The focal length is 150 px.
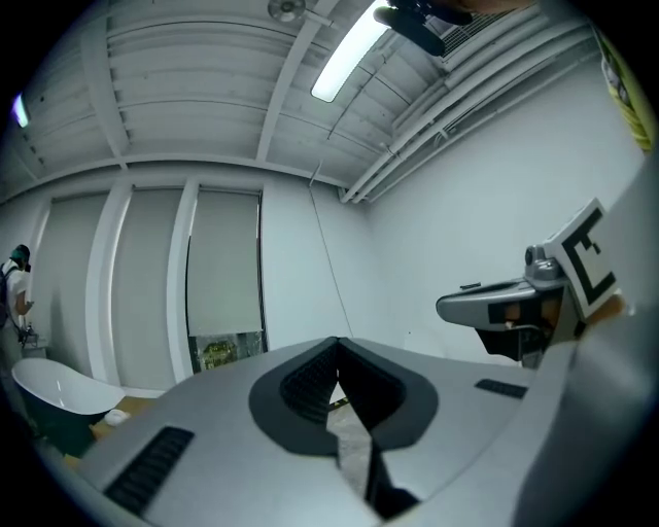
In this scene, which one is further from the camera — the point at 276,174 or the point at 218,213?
the point at 276,174

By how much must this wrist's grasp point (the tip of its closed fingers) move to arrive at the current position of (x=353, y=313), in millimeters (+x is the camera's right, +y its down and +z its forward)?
(236, 517, 1592)

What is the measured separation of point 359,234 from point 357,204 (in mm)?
526

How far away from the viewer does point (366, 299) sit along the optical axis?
72.26 inches

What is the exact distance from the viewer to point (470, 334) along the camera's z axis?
1.103 m

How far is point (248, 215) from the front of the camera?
158.7cm

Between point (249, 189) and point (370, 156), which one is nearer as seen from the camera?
point (249, 189)

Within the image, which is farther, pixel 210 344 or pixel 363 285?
pixel 363 285

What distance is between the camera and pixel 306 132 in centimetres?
133.0

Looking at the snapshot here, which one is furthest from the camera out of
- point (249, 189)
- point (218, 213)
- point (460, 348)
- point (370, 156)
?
point (370, 156)

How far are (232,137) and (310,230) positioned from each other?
1.328 m

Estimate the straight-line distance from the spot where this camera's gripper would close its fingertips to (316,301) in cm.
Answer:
148.5

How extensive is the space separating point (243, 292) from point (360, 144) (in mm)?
2087

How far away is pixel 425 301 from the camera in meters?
1.521

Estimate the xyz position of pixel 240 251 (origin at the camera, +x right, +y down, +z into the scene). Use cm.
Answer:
(-94.0, -11.8, 145.8)

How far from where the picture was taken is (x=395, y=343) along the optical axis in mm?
1794

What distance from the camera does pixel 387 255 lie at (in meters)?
1.969

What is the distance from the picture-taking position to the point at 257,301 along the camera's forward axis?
142.2 centimetres

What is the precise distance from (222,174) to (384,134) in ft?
6.146

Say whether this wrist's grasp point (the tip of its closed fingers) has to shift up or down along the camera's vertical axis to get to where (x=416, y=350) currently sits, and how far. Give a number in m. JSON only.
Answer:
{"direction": "down", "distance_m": 0.773}

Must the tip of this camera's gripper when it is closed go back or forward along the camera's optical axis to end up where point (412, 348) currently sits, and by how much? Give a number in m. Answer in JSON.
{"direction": "forward", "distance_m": 1.174}

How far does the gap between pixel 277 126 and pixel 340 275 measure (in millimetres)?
1725

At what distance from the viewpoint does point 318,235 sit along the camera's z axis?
5.824 feet

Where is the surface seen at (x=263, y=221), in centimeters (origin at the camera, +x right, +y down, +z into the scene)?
(-71.7, -43.1, 150.9)

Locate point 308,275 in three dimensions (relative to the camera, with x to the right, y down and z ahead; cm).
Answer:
(-24.4, 12.6, 158.3)

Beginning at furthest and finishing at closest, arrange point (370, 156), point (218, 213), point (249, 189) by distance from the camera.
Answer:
point (370, 156), point (249, 189), point (218, 213)

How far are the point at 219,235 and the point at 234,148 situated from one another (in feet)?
3.096
